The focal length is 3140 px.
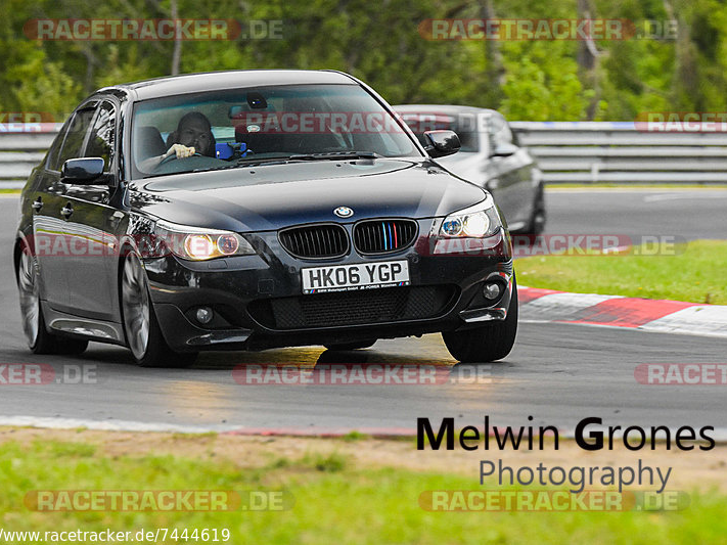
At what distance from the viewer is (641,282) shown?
24640 millimetres

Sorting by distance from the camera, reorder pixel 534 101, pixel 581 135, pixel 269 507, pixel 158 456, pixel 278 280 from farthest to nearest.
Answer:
pixel 534 101
pixel 581 135
pixel 278 280
pixel 158 456
pixel 269 507

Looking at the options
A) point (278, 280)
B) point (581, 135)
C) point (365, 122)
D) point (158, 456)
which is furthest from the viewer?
point (581, 135)

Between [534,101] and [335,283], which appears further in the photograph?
[534,101]

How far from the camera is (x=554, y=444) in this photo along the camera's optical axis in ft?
38.4

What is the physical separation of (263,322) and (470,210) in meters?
1.35

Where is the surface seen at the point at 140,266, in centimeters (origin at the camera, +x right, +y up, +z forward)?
(-115, 3, 1616)

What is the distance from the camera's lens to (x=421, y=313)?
624 inches

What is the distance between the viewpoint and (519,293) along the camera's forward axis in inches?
940

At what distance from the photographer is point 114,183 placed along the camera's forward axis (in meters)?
17.6

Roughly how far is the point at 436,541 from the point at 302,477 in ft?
6.68

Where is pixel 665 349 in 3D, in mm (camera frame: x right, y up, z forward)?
(1723, -438, 17937)

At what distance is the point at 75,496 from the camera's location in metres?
10.4

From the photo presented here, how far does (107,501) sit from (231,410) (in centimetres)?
360

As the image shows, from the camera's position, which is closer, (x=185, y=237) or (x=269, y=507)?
(x=269, y=507)

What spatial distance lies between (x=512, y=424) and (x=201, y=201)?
151 inches

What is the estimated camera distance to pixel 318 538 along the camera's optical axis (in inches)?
352

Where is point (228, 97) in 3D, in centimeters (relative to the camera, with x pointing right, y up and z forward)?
(-78, 101, 1822)

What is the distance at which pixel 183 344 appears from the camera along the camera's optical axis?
52.2 ft

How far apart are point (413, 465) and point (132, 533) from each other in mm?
1908

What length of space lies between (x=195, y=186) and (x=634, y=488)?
6.93 m

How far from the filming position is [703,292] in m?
23.0

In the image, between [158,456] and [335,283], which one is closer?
[158,456]
